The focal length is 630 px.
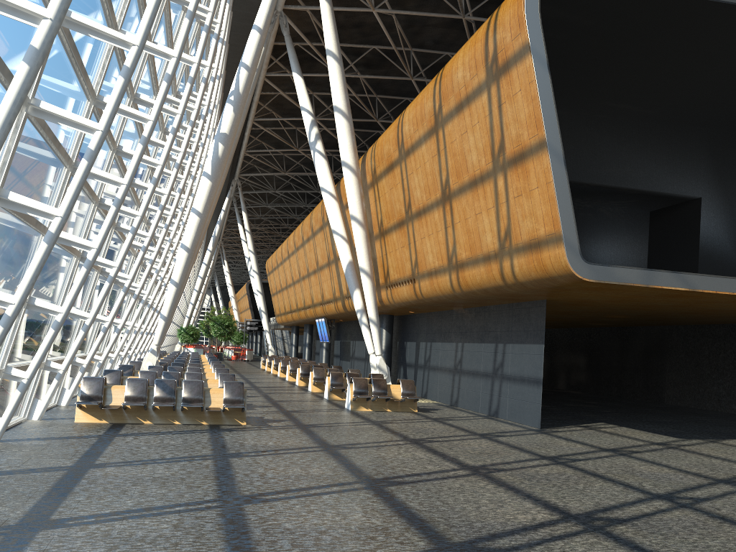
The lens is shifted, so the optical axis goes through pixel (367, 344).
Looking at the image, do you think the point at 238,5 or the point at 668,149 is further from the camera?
the point at 238,5

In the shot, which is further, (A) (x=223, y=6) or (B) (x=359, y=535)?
(A) (x=223, y=6)

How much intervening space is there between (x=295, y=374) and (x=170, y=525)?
22.9 meters

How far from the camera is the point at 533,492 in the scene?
26.1ft

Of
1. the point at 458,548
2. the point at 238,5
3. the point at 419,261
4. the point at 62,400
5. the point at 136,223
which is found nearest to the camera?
the point at 458,548

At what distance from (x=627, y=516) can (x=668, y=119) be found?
14824 millimetres

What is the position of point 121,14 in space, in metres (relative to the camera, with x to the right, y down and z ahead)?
(-3.92, -5.24, 10.05)

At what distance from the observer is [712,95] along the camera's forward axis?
1612 cm

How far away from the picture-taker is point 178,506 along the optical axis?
21.3 feet

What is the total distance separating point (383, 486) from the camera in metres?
7.87

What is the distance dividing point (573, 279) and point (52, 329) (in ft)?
28.3

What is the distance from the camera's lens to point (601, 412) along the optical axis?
65.6ft

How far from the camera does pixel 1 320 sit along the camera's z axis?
7.20m

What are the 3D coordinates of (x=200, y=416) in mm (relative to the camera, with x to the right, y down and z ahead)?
(-3400, 1453, 12837)

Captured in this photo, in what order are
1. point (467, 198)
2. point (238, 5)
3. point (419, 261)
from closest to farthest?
point (467, 198) < point (419, 261) < point (238, 5)

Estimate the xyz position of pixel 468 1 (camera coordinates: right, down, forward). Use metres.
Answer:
(4.48, -15.34, 28.34)

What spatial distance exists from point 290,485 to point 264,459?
5.56 ft

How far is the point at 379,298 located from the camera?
21.8m

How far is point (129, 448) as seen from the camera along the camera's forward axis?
9.64m

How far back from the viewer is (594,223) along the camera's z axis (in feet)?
66.3

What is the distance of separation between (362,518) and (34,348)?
8.02 m

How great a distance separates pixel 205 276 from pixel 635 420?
39787 millimetres

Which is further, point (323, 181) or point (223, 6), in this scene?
point (323, 181)
